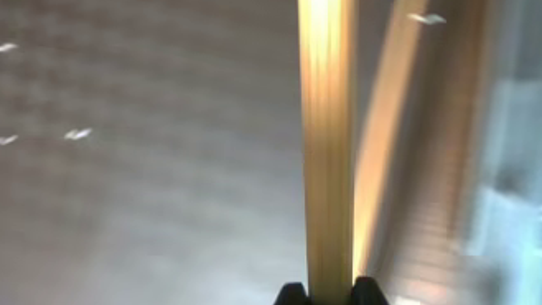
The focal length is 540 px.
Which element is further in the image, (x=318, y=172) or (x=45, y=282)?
(x=45, y=282)

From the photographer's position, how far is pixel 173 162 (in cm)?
28.1

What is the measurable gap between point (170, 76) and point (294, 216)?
0.308 ft

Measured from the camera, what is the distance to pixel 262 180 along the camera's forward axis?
10.64 inches

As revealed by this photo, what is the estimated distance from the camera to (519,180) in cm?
17.8

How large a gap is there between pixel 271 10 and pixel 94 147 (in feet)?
0.381

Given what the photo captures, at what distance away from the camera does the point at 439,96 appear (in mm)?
245

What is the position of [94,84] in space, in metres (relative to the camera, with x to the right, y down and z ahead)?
(-0.089, -0.035, 0.286)

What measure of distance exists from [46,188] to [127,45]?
88mm

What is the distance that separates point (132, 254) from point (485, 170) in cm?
18.5

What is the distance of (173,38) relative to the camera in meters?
0.274

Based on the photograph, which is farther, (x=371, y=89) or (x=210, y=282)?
(x=210, y=282)

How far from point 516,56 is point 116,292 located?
230mm

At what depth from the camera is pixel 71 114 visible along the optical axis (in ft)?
0.955

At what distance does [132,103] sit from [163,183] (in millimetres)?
44

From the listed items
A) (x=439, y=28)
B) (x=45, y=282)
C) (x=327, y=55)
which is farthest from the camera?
(x=45, y=282)

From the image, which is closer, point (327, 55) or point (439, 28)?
point (327, 55)

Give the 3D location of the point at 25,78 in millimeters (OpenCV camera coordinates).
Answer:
(-127, -39, 295)

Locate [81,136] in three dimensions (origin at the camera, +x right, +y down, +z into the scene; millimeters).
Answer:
(-97, -9, 291)

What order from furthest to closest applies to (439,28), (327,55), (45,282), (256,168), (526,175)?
(45,282)
(256,168)
(439,28)
(526,175)
(327,55)

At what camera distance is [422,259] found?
257 mm

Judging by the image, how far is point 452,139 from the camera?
0.246 m

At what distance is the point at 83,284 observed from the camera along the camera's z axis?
30.0 cm
